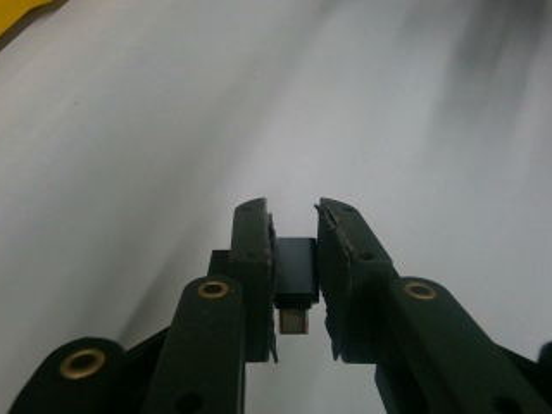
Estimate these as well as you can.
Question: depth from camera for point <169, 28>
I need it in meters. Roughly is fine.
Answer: I'd estimate 0.19 meters.

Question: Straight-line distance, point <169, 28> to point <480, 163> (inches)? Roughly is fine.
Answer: approx 7 inches

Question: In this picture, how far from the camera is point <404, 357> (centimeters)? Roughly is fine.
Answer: I'd say 6 centimeters.

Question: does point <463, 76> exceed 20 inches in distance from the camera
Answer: No

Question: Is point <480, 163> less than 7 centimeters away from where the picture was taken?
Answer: No

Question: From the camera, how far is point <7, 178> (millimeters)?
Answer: About 146 millimeters.

